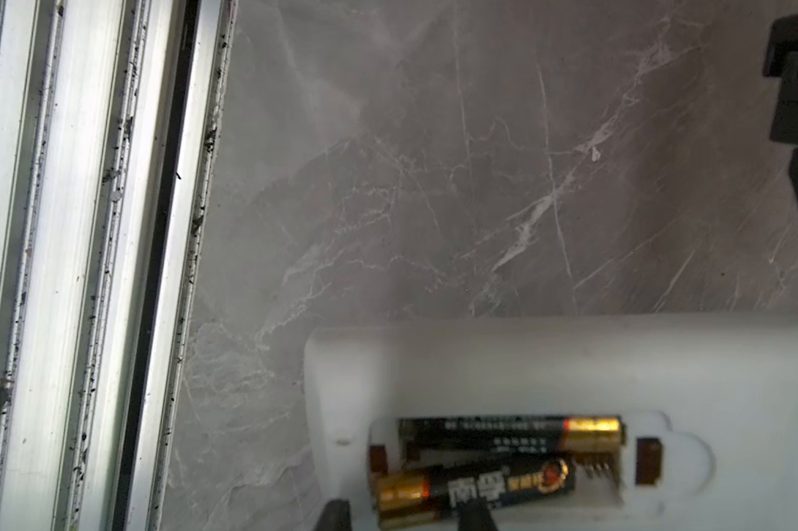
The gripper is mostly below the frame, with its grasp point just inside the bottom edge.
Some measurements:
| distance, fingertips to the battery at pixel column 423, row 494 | 0.3 inches |
